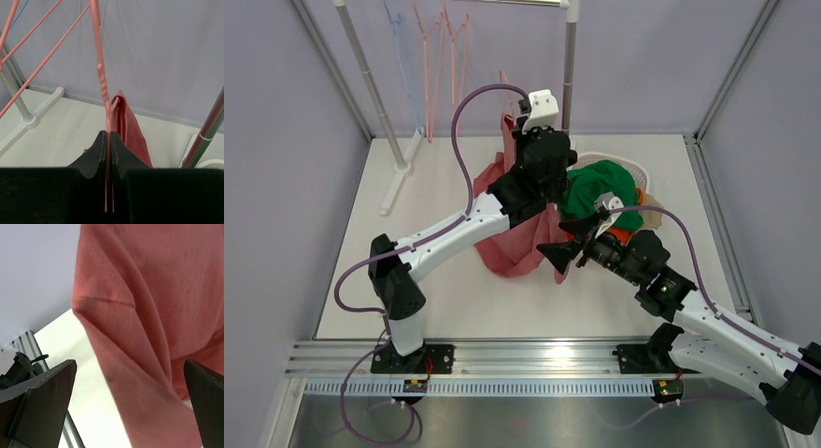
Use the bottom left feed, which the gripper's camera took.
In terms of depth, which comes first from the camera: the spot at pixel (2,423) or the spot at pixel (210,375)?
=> spot at pixel (2,423)
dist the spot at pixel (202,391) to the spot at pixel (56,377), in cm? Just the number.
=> 9
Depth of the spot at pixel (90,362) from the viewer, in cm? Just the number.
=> 54
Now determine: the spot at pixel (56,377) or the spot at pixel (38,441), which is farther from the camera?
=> spot at pixel (56,377)
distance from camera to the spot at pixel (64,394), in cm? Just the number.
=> 13
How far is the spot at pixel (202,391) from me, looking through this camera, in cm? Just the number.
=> 11
